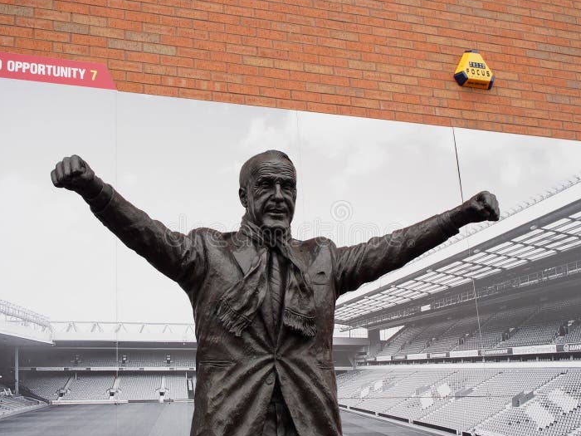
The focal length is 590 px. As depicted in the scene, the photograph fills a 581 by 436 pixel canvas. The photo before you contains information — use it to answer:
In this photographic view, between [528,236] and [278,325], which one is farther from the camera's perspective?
[528,236]

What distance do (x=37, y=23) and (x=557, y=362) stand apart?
12.2 ft

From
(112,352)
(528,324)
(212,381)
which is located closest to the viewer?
(212,381)

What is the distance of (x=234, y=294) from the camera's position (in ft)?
5.89

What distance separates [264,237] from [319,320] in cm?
32

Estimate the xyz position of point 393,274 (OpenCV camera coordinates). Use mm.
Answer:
(650, 358, 3767)

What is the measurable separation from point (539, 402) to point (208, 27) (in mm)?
3055

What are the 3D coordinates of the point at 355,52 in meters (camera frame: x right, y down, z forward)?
(0.43, -1.09, 3.95)

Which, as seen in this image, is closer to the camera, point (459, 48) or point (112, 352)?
point (112, 352)

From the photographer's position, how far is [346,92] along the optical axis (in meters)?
3.84

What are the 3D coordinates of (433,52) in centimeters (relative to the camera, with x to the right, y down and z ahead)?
(99, -115, 414)

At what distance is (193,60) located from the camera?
3.56 metres

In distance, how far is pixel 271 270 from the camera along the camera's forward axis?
6.32 feet

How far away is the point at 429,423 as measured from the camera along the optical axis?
11.5 feet

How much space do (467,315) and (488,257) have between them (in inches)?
16.1

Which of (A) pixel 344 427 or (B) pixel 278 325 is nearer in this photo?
(B) pixel 278 325

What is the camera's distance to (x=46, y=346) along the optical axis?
9.82 ft

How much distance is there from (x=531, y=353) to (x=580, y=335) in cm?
36

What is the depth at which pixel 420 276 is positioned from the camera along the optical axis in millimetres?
3857

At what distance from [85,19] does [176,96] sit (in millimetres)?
678

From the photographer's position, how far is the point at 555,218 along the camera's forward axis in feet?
13.0

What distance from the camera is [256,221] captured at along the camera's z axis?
1942 mm

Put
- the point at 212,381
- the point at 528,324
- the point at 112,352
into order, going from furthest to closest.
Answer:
the point at 528,324 → the point at 112,352 → the point at 212,381
